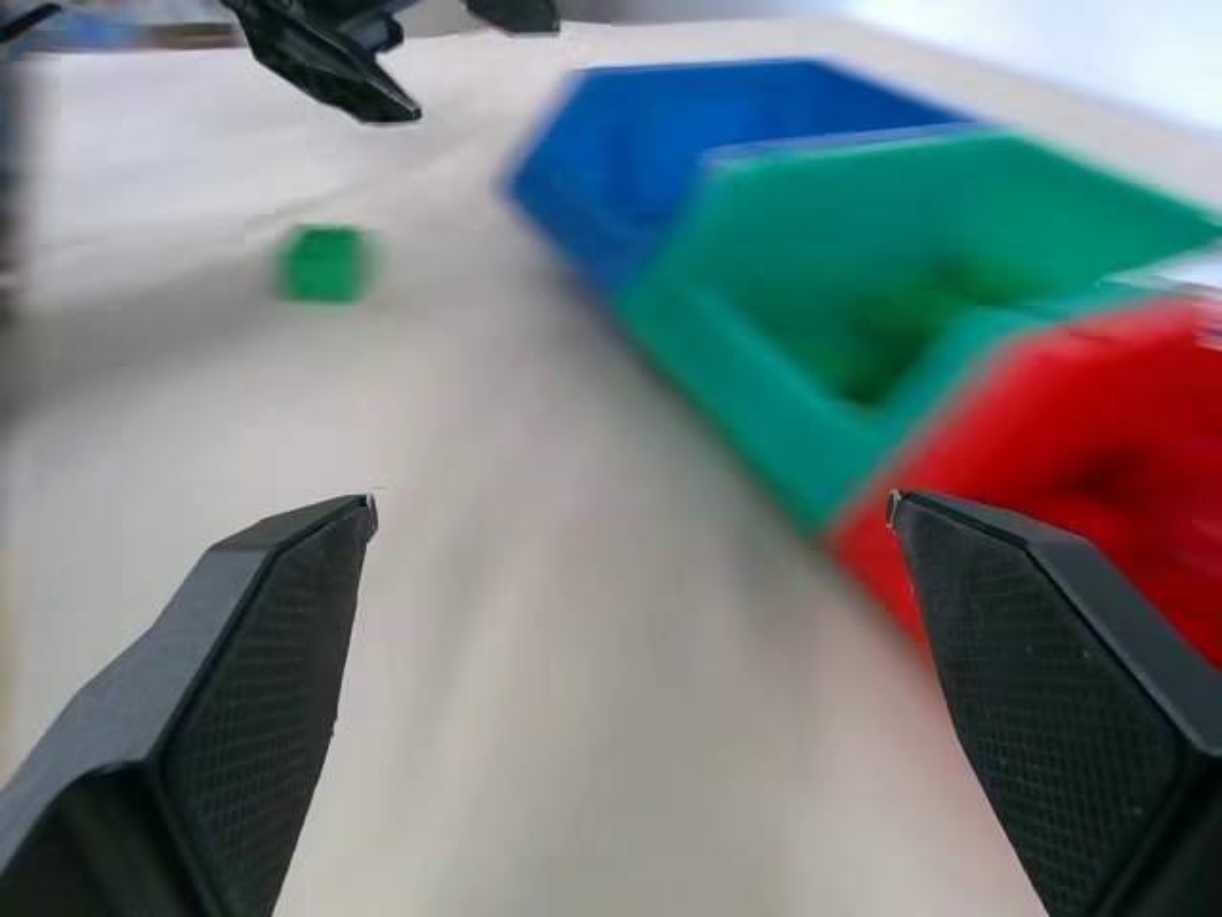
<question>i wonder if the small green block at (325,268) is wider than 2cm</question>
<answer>yes</answer>
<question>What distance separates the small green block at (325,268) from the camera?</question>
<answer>approximately 30.4cm</answer>
